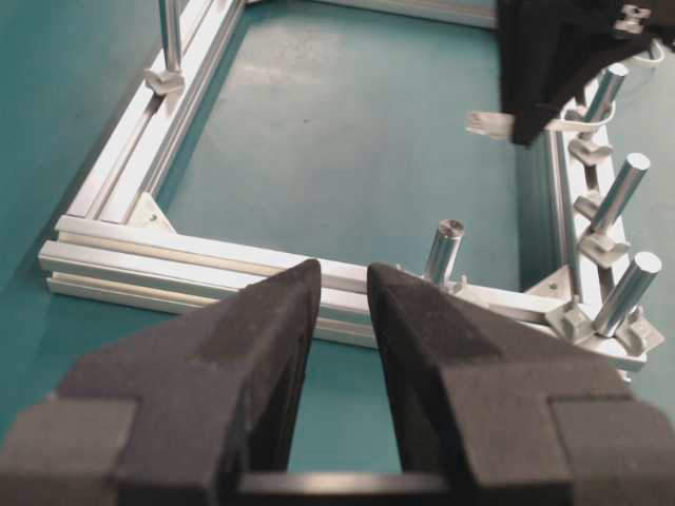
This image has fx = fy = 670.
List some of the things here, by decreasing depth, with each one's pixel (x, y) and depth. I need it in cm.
metal rod: [167, 16], 40.7 cm
metal rod: [612, 80], 39.6 cm
aluminum frame: [109, 246], 35.1 cm
metal rod: [635, 167], 34.0 cm
metal rod: [449, 234], 31.9 cm
metal rod: [644, 267], 30.0 cm

